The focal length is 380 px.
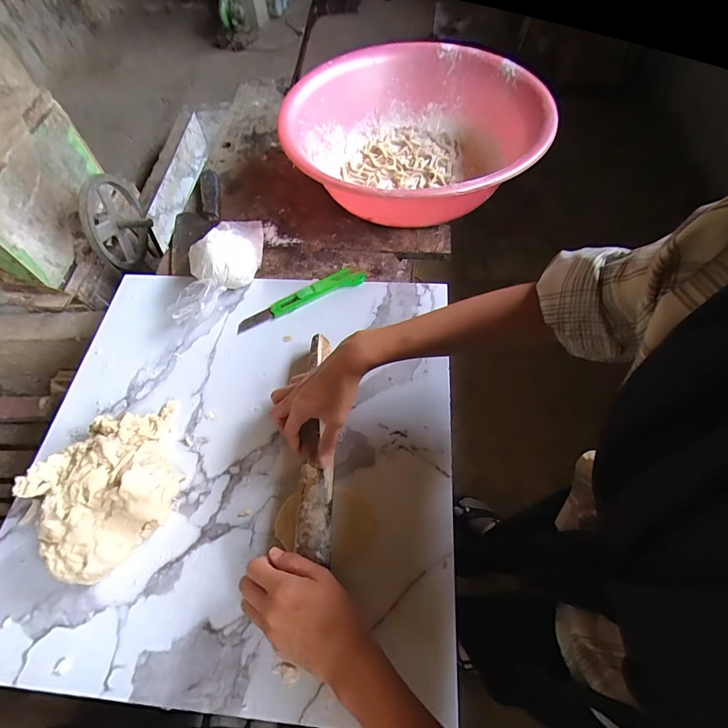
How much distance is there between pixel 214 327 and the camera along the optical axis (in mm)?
535

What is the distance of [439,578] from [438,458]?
0.120 meters

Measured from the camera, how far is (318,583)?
0.329 metres

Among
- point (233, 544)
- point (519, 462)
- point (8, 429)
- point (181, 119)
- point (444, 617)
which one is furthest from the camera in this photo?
point (181, 119)

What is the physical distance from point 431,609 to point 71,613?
0.358m

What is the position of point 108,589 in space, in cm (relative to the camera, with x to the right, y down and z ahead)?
(-26.0, 23.0, 38.7)

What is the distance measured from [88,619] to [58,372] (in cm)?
75.0

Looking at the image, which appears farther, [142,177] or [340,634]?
[142,177]

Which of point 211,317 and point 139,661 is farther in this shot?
point 211,317

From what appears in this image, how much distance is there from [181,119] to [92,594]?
238.1 cm

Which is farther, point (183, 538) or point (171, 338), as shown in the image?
point (171, 338)

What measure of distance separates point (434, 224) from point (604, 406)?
1.011m

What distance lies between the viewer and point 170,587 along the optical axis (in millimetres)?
386

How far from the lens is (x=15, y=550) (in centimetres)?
40.9

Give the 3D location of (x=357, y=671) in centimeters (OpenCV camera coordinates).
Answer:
(-0.5, 23.5, 28.9)

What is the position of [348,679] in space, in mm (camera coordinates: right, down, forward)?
(-12, 239, 287)

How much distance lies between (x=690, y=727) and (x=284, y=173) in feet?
2.761

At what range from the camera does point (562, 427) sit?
51.17 inches

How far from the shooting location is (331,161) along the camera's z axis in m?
0.692

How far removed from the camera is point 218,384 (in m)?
0.495

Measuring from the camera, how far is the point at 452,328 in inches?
14.60

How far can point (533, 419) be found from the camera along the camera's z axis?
130.8cm

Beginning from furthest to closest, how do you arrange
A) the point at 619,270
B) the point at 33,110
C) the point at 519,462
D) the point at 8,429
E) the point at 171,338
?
the point at 519,462 → the point at 8,429 → the point at 33,110 → the point at 171,338 → the point at 619,270
